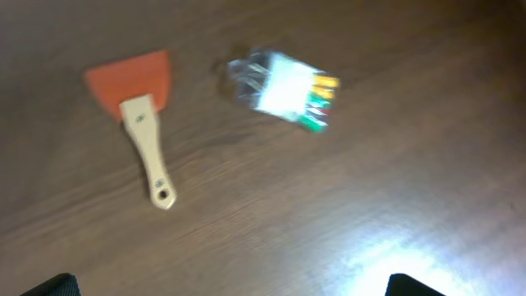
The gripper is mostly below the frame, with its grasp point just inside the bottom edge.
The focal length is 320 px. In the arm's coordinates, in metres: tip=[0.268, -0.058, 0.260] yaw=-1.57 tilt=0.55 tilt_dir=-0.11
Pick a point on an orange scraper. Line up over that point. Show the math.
Orange scraper: at (129, 82)
Spot straight below the gripper: (212, 233)
Error right in the image ≈ -0.099 m
Error up in the image ≈ 0.174 m
Image right, in the arm's axes = (cos(yaw), sin(yaw)) = (cos(-1.57), sin(-1.57)) = (0.001, -1.000)
Image up, in the arm's axes = (-sin(yaw), cos(yaw)) = (1.000, 0.001)
Move = error right · image right + error up · image up = -0.099 · (0.001, -1.000) + 0.174 · (1.000, 0.001) = (0.174, 0.099) m
Target = tip + move = (0.268, -0.058) + (0.174, 0.099) = (0.442, 0.041) m
Distance to move = √(0.174² + 0.099²) = 0.200 m
Lined up already (within 0.02 m)? 0.200 ≥ 0.02, so no
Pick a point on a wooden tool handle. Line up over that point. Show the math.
Wooden tool handle: at (140, 118)
Spot straight below the gripper: (212, 233)
Error right in the image ≈ -0.082 m
Error up in the image ≈ 0.128 m
Image right, in the arm's axes = (cos(yaw), sin(yaw)) = (cos(-1.57), sin(-1.57)) = (0.001, -1.000)
Image up, in the arm's axes = (-sin(yaw), cos(yaw)) = (1.000, 0.001)
Move = error right · image right + error up · image up = -0.082 · (0.001, -1.000) + 0.128 · (1.000, 0.001) = (0.128, 0.082) m
Target = tip + move = (0.268, -0.058) + (0.128, 0.082) = (0.396, 0.024) m
Distance to move = √(0.128² + 0.082²) = 0.152 m
Lined up already (within 0.02 m)? 0.152 ≥ 0.02, so no
